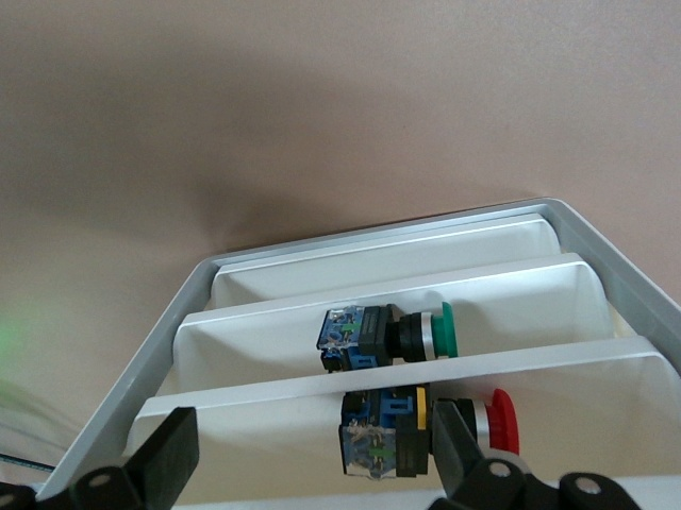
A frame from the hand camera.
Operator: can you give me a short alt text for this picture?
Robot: a robot gripper's view of push button switches in a white divided tray with a grey rim.
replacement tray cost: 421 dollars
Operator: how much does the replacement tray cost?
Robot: the replacement tray costs 421 dollars.
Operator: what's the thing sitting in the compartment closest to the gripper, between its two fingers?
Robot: a red push button switch
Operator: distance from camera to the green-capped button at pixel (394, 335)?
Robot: 24.4 centimeters
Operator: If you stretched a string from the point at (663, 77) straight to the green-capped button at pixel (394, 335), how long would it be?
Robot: 23.5 centimeters
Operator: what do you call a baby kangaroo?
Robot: a joey
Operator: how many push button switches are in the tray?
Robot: there are two push button switches.
